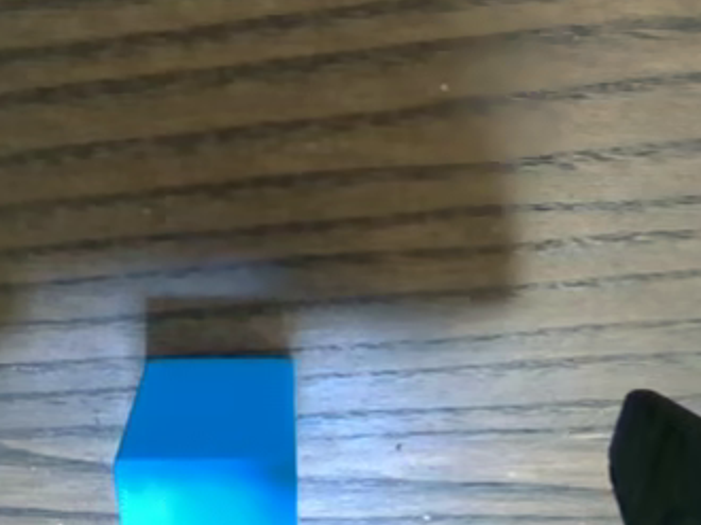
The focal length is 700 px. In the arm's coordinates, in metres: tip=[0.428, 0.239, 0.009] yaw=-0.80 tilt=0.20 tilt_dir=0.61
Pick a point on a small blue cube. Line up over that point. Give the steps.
Small blue cube: pixel (209, 470)
Where the gripper would land: (295, 409)
Error right in the image ≈ -0.012 m
Error up in the image ≈ -0.005 m
Image right, in the arm's axes = (cos(yaw), sin(yaw)) = (cos(-0.80), sin(-0.80)) = (0.697, -0.717)
Image up, in the arm's axes = (-sin(yaw), cos(yaw)) = (0.717, 0.697)
Move = error right × image right + error up × image up = -0.012 × (0.697, -0.717) + (-0.005) × (0.717, 0.697) = (-0.012, 0.005) m
Target = tip + move = (0.428, 0.239) + (-0.012, 0.005) = (0.416, 0.244) m
Distance to move = √((-0.012)² + 0.005²) = 0.013 m
Lined up before moving (within 0.02 m)? 0.013 < 0.02, so yes
